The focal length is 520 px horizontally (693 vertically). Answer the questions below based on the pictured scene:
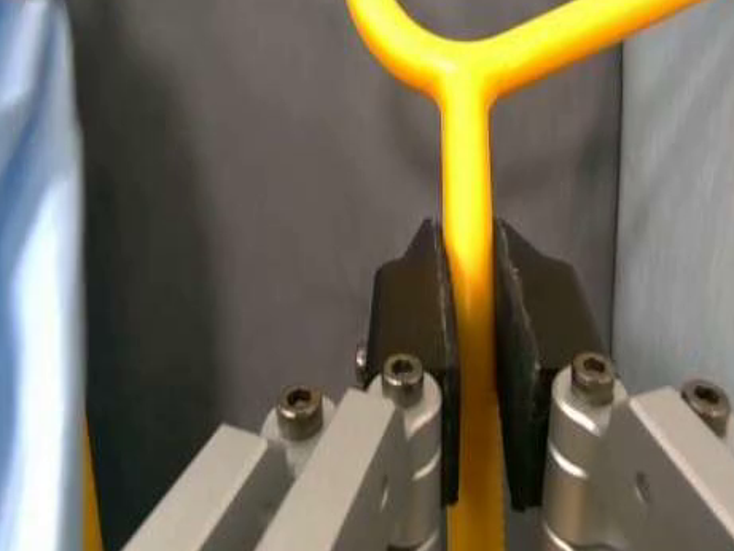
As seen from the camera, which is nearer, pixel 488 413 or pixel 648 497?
pixel 648 497

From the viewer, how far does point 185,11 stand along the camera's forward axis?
193 mm

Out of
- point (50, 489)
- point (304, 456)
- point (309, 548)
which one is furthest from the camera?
point (50, 489)

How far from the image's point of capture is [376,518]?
0.07 m

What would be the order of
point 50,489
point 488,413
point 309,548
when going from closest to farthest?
point 309,548, point 488,413, point 50,489

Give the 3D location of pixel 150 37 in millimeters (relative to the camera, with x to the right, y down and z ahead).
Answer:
(-77, -64, 191)

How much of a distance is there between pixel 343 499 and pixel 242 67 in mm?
165

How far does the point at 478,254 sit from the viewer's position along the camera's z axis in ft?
0.38

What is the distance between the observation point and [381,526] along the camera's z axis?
0.07 metres

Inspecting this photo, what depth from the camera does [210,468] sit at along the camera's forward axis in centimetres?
7.4

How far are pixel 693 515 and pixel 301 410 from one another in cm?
5.6

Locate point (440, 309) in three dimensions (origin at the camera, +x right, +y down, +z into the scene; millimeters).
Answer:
(14, 5, 98)

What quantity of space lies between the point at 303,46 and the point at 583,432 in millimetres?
168

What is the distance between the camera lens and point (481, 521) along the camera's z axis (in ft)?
0.37

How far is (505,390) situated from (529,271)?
0.76 inches

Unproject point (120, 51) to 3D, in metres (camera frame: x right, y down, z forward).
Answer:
(-0.087, -0.060, 0.189)

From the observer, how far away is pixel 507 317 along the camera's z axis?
0.337 feet

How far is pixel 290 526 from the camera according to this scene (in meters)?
0.06

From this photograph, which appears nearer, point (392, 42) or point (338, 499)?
point (338, 499)

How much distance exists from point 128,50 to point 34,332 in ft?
0.27

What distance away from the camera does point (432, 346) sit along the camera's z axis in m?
0.09

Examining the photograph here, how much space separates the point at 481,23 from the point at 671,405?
181 millimetres

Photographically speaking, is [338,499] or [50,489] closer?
[338,499]
